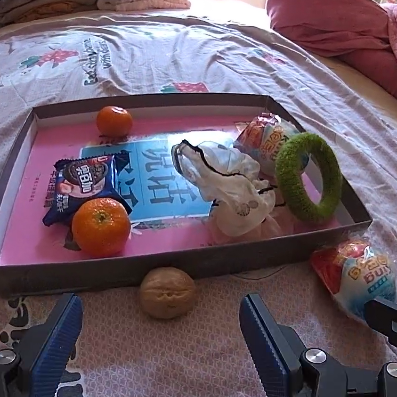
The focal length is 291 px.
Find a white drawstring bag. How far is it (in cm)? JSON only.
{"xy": [229, 188], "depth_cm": 17.0}
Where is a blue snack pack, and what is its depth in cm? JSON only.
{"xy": [84, 183], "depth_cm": 22.1}
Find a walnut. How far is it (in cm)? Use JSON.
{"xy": [167, 293], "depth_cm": 16.3}
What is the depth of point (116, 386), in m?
0.145
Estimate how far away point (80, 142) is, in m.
0.299
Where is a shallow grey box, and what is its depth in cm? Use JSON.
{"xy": [168, 266], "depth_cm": 17.9}
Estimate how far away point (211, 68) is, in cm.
45.1
